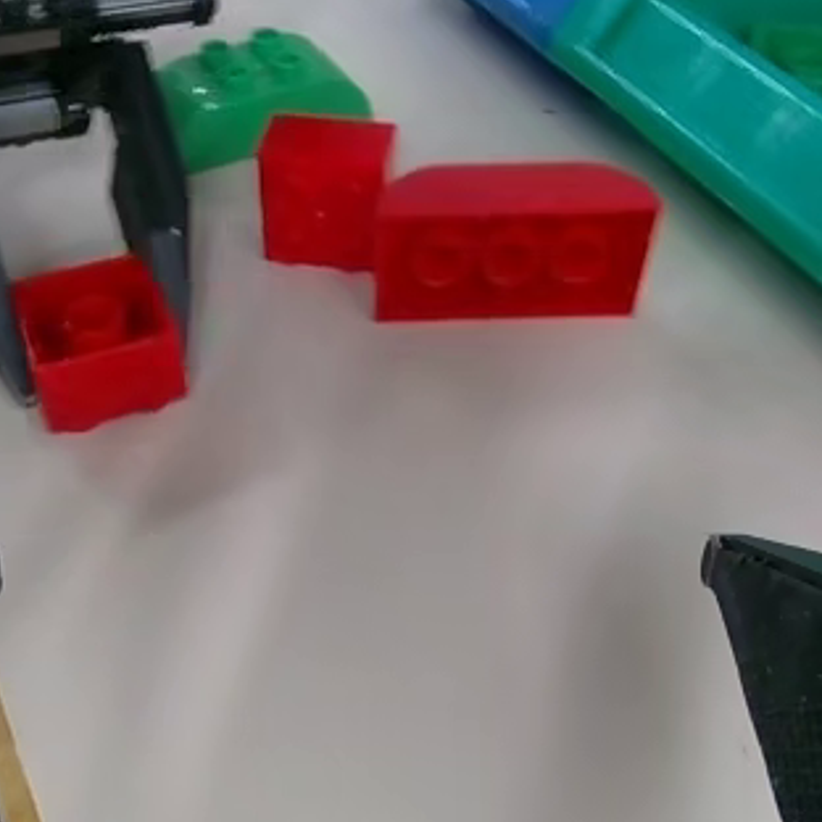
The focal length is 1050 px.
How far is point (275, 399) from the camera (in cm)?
23.2
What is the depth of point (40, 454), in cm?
22.2
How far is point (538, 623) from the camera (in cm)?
19.2
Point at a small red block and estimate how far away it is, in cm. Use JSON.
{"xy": [101, 335], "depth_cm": 22.0}
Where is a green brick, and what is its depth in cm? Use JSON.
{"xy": [225, 90], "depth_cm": 28.4}
